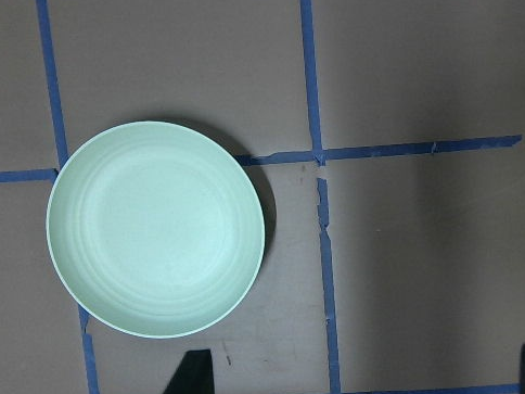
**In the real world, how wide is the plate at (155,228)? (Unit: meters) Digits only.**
0.199

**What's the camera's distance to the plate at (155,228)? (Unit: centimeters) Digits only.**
47.6

